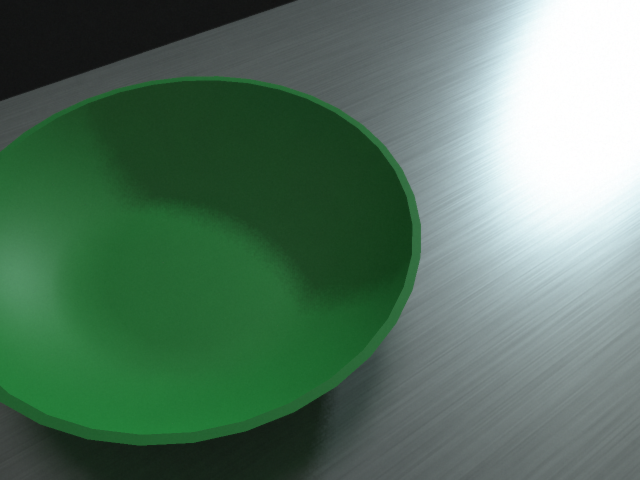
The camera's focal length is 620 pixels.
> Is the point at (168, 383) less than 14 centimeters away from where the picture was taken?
No
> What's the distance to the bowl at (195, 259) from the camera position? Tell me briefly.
24 centimeters from the camera.
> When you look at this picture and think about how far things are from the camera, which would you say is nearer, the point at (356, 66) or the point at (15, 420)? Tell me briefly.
The point at (15, 420) is the nearer one.
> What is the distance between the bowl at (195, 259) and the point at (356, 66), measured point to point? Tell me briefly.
Straight line: 15 centimeters.
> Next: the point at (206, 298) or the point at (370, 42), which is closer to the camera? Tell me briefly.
Closer: the point at (206, 298)
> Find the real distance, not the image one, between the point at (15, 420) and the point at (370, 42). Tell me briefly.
Around 26 centimeters.
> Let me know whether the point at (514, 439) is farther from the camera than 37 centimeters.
No
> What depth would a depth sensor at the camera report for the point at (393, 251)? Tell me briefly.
Its depth is about 22 centimeters.
